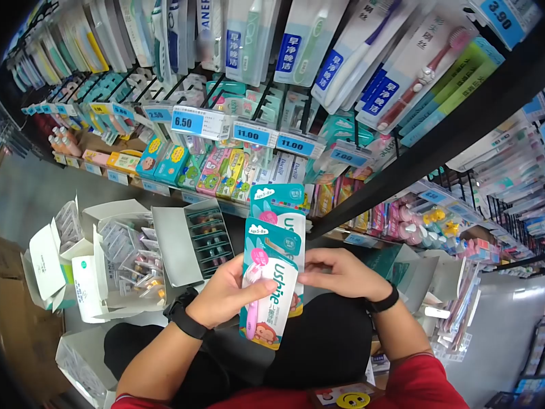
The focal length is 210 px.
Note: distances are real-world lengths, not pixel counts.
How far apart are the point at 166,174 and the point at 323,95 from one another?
0.45 m

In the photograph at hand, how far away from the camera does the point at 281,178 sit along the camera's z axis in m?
0.57

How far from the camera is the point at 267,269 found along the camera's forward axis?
254mm

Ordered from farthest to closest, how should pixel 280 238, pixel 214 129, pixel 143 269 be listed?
pixel 143 269, pixel 214 129, pixel 280 238

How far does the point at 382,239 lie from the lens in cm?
58.9

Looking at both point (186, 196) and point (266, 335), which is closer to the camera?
point (266, 335)

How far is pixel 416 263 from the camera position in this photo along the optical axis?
0.47 meters

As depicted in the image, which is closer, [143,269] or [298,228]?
[298,228]

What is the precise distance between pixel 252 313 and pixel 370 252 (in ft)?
1.77

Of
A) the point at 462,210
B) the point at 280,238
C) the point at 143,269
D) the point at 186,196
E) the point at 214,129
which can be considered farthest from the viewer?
the point at 186,196

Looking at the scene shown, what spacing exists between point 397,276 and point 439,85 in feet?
1.61

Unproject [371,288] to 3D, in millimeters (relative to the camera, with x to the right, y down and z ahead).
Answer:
(145, 125, 267)

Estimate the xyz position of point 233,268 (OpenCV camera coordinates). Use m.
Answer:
(-0.052, 0.084, 0.262)

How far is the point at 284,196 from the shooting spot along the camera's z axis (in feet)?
0.92

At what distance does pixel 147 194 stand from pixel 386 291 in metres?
0.77

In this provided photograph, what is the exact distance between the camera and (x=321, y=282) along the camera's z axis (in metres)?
0.28

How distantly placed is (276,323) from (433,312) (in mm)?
410

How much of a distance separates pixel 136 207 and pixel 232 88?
31.4 cm

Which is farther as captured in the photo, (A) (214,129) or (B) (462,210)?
(B) (462,210)

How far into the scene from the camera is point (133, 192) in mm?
645

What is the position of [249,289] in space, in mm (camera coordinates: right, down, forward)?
(-29, 102, 238)

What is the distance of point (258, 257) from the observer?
25.6 centimetres

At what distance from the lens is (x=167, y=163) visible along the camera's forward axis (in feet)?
1.73
